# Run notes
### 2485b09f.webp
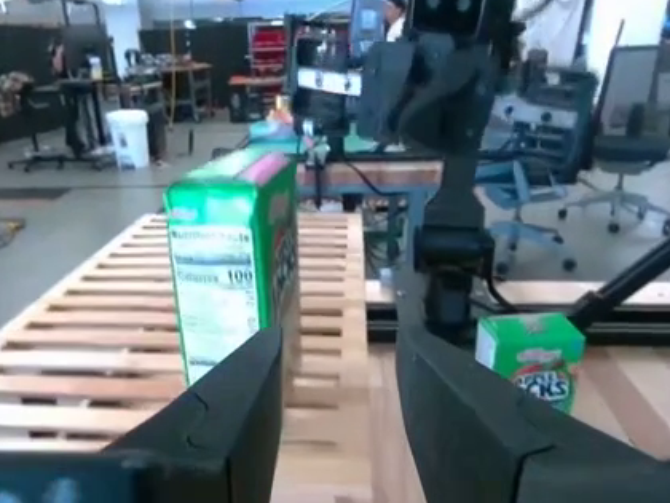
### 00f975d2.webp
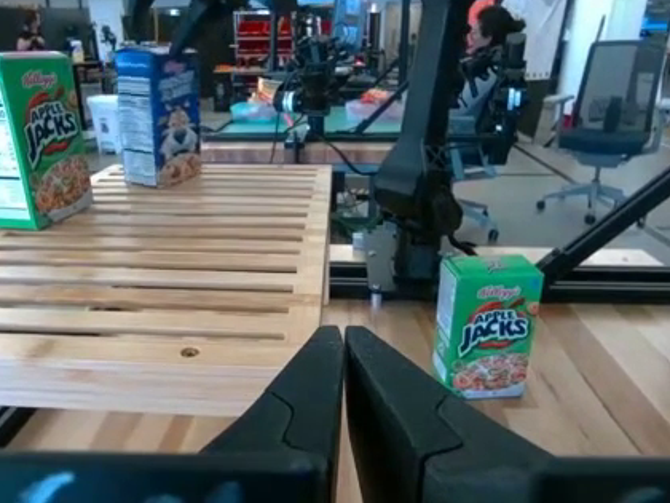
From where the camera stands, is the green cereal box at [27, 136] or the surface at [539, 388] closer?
the green cereal box at [27, 136]
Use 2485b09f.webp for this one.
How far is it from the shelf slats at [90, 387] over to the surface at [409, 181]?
56.2 inches
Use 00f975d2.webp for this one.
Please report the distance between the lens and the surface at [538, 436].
16.7 inches
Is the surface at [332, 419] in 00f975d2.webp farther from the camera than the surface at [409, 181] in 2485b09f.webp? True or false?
false
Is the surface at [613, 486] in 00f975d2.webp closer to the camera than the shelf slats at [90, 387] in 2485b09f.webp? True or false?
true
